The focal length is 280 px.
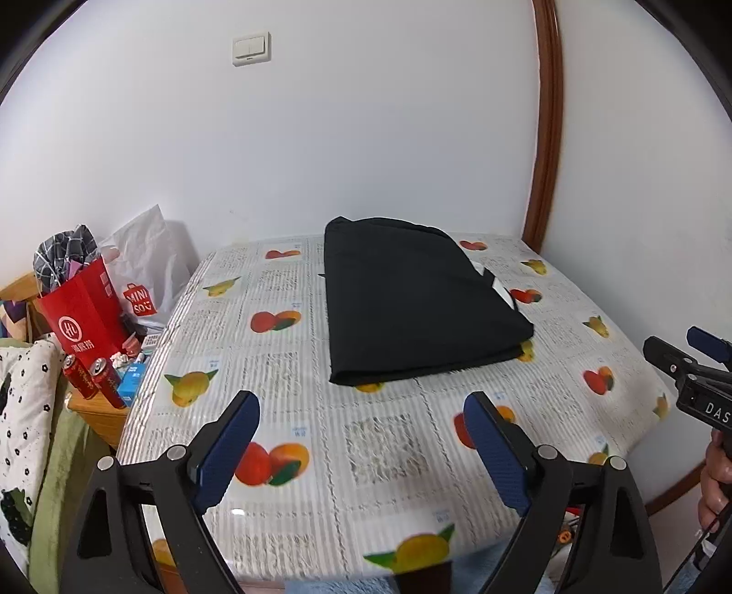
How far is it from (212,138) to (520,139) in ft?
2.680

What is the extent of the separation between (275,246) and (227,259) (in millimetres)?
122

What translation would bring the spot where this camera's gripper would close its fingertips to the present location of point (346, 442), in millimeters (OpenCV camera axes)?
(-19, 101, 151)

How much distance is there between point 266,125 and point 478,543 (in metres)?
0.806

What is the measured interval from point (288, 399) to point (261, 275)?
1.037 feet

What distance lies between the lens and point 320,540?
0.195 m

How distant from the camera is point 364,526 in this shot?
0.684 feet

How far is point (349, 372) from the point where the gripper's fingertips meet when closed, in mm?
204

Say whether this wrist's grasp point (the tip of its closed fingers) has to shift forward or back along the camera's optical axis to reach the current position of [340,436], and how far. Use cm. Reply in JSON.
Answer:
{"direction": "forward", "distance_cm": 15.7}

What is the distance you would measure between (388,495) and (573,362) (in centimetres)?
36.1

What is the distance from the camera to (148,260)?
52.6 centimetres

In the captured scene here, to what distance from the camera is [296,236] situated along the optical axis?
0.696m

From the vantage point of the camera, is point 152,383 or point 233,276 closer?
point 152,383

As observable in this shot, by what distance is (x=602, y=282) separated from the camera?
53.5 centimetres

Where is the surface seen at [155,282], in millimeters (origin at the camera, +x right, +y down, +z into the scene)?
(-521, -86, 561)

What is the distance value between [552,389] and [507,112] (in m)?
0.711

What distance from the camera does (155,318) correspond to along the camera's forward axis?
0.597 m

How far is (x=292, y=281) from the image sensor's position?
0.532 m

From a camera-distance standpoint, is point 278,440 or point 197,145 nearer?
point 278,440

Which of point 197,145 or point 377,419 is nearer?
point 377,419

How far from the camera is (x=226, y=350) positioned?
0.382 metres

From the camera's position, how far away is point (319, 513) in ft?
0.714

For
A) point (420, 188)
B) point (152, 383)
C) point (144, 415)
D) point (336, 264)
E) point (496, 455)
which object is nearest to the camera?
point (496, 455)

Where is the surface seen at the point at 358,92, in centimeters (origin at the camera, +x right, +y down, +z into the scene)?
(-1.3, -51.7, 49.9)

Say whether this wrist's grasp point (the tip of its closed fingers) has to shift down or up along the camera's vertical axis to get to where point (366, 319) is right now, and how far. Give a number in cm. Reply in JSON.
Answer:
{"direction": "up", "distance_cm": 3.2}

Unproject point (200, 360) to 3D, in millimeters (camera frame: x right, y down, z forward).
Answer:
(-241, 65, 362)

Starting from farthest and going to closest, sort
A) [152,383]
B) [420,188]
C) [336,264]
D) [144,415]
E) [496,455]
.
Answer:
[420,188], [336,264], [152,383], [144,415], [496,455]
